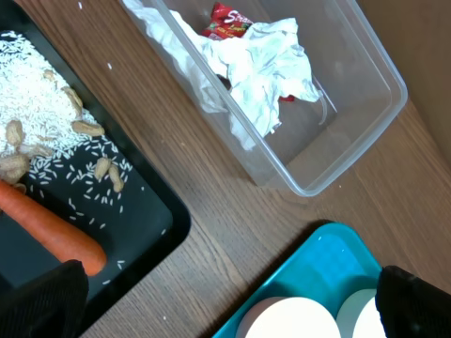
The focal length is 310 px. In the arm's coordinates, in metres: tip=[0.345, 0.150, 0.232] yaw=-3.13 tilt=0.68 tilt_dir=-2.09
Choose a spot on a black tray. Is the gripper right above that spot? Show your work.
Black tray: pixel (139, 225)
Going straight down, the gripper lands at: (145, 226)
Gap right in the image ≈ -0.006 m
Gap up in the image ≈ 0.001 m
Image right, in the arm's axes = (cos(yaw), sin(yaw)) = (cos(-3.13), sin(-3.13)) = (-1.000, -0.012)
Image up, in the arm's axes = (-sin(yaw), cos(yaw)) = (0.012, -1.000)
Move = gap right · image right + gap up · image up = -0.006 · (-1.000, -0.012) + 0.001 · (0.012, -1.000) = (0.006, -0.001) m
Goal = tip + move = (0.345, 0.150) + (0.006, -0.001) = (0.351, 0.149) m
Distance to move = √(0.006² + (-0.001)²) = 0.006 m
Lined up (within 0.02 m)? 0.006 < 0.02, so yes
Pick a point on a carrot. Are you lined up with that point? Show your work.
Carrot: pixel (35, 230)
Going straight down, the gripper lands at: (145, 226)
Gap right in the image ≈ -0.094 m
Gap up in the image ≈ -0.001 m
Image right, in the arm's axes = (cos(yaw), sin(yaw)) = (cos(-3.13), sin(-3.13)) = (-1.000, -0.012)
Image up, in the arm's axes = (-sin(yaw), cos(yaw)) = (0.012, -1.000)
Move = gap right · image right + gap up · image up = -0.094 · (-1.000, -0.012) + (-0.001) · (0.012, -1.000) = (0.094, 0.002) m
Goal = tip + move = (0.345, 0.150) + (0.094, 0.002) = (0.439, 0.152) m
Distance to move = √(0.094² + 0.002²) = 0.094 m
Lined up (within 0.02 m)? 0.094 ≥ 0.02, so no
